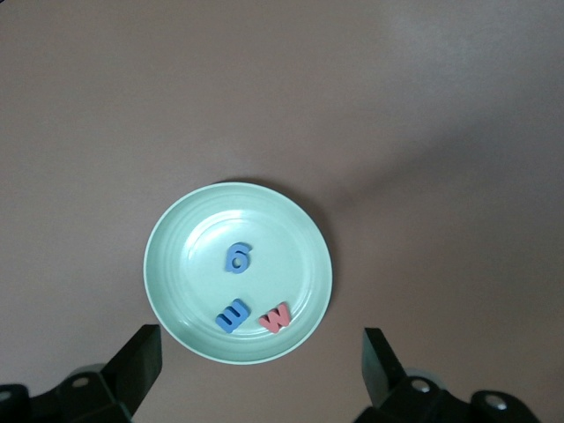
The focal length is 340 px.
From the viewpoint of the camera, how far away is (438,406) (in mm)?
97

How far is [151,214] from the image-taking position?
378 mm

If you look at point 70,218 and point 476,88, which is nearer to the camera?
point 476,88

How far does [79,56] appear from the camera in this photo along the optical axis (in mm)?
354

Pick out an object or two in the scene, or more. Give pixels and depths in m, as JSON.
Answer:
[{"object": "green plate", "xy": [168, 282], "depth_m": 0.378}]

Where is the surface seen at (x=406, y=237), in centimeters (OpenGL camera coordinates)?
(13.0, -2.4, -36.4)

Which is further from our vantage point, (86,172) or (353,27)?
(86,172)

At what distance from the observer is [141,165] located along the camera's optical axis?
0.369m

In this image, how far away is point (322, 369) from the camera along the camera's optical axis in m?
0.395

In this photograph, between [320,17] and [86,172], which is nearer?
[320,17]

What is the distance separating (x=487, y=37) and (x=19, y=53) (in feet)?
1.563

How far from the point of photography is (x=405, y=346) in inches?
15.11

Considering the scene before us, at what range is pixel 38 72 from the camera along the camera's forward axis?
1.179ft

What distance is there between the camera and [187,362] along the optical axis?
40.5 centimetres

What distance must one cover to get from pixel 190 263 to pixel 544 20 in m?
0.427

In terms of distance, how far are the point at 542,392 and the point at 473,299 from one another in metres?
0.137

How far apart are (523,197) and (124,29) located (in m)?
0.445

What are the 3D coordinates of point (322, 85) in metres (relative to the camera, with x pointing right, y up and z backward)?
(0.039, 0.131, -0.344)
